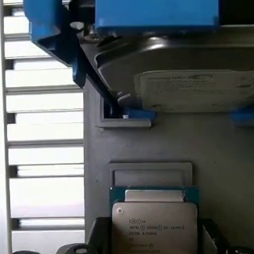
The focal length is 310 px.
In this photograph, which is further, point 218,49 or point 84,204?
point 84,204

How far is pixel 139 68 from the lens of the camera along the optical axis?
0.309ft

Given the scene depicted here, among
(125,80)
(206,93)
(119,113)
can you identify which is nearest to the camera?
(125,80)

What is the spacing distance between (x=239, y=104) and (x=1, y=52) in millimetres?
174

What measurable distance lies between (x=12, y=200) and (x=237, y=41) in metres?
0.207

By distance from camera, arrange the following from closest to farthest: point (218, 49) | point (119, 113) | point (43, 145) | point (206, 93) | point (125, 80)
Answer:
point (218, 49) → point (125, 80) → point (206, 93) → point (119, 113) → point (43, 145)

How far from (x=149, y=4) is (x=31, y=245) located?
0.702ft

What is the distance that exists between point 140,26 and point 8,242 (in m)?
0.217

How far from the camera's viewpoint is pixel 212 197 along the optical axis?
215mm

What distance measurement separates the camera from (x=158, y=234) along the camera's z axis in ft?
0.459

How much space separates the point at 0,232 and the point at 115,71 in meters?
0.187

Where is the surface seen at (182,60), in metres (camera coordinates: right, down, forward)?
(0.015, -0.018, 0.085)

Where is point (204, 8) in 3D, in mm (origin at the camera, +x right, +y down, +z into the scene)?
(16, -24, 63)

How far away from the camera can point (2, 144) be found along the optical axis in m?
0.231

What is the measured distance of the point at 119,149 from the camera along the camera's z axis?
0.219m

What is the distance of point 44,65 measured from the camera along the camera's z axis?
23.2 cm

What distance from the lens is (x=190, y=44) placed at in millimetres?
74

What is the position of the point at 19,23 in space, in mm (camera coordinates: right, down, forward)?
(-80, -78, 234)

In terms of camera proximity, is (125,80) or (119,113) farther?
(119,113)

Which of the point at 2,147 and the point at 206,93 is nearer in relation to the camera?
the point at 206,93

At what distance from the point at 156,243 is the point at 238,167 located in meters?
0.102

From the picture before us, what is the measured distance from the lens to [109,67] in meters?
0.093

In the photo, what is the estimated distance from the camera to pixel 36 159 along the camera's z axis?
230 mm
